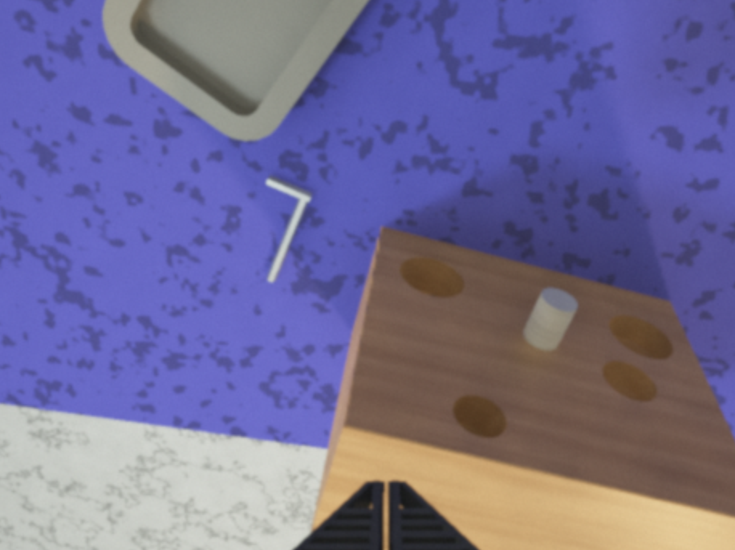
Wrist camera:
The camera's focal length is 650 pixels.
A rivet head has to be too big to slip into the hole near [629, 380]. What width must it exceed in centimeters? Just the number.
1.9
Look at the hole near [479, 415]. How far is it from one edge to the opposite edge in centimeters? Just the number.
1.6
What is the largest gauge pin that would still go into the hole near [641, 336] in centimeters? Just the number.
2.5
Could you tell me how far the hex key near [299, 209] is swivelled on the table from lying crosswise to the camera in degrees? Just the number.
67
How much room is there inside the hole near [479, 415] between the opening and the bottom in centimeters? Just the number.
1.2
